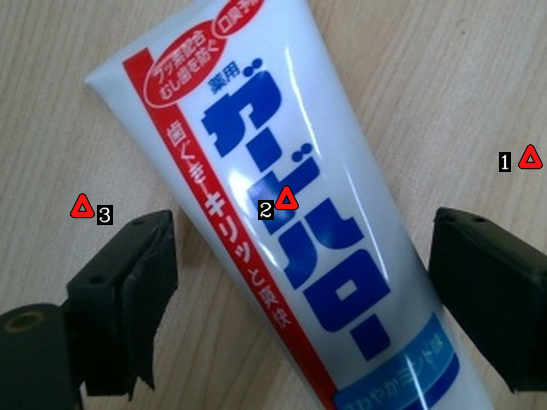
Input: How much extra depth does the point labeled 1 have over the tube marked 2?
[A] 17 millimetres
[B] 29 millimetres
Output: [B] 29 millimetres
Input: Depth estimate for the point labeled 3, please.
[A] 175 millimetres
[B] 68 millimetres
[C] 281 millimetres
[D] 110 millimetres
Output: [D] 110 millimetres
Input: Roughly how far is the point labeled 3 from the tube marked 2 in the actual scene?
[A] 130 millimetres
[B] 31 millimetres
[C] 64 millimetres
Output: [C] 64 millimetres
